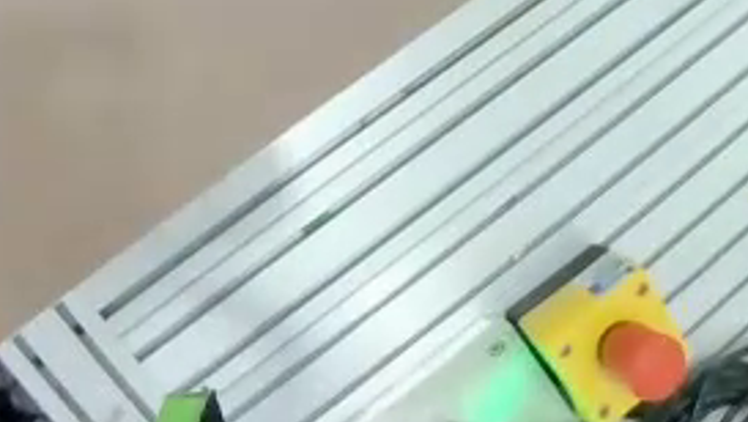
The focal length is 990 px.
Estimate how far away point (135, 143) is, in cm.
36.9
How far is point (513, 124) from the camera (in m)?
0.581
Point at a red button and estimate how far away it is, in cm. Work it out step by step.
Location: (639, 354)
Edge pixels: (611, 327), (678, 387)
Size in the image = √((678 - 611)² + (387 - 327)²) = 90 px
Physical size ≈ 5.0 cm
Distance from the camera = focal length × physical size / size in the image = 990 × 5.0 / 90 = 55.0 cm
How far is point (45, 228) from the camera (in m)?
0.358
